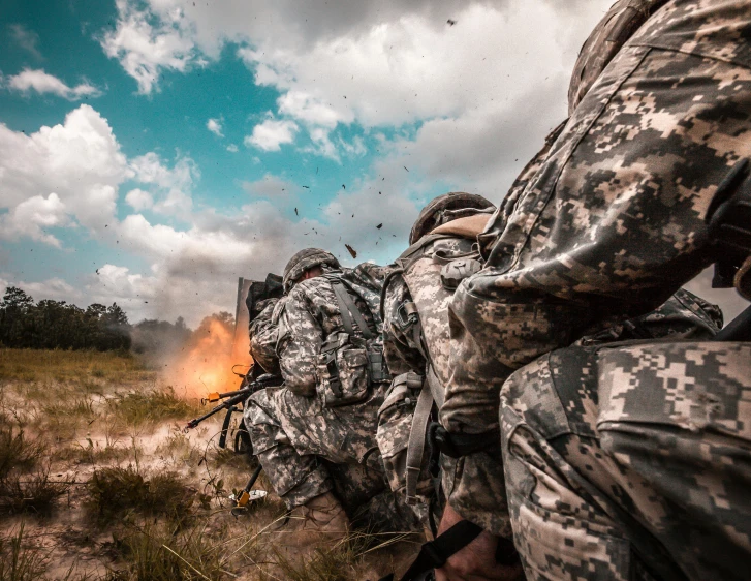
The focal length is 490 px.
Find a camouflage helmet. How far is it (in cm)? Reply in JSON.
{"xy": [440, 207], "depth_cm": 167.5}
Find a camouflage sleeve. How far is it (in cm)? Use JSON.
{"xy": [299, 344], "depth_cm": 203.5}
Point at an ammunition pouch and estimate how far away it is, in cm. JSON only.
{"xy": [343, 371], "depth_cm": 186.8}
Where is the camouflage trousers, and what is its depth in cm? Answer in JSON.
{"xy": [323, 456], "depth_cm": 197.9}
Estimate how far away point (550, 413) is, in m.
0.803
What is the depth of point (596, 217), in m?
0.788
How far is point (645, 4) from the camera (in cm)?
83.5
